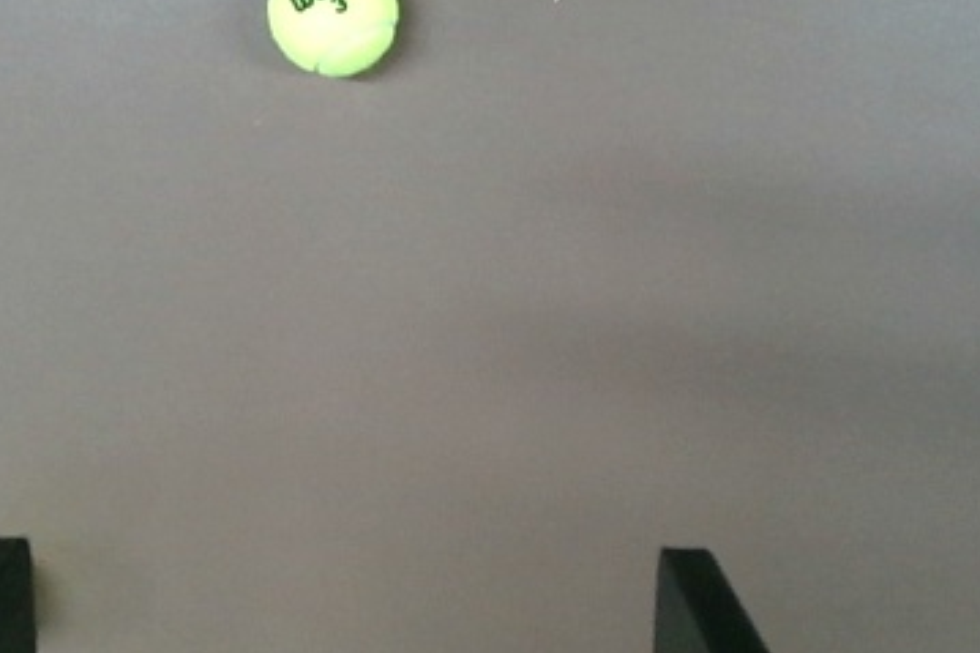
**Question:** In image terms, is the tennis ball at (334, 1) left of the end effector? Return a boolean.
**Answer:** true

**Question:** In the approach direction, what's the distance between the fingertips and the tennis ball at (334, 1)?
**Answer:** About 0.387 m, forward only.

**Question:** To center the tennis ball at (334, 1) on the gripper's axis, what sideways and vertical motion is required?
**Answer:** You'd move 0.030 m to the left and 0.133 m up.

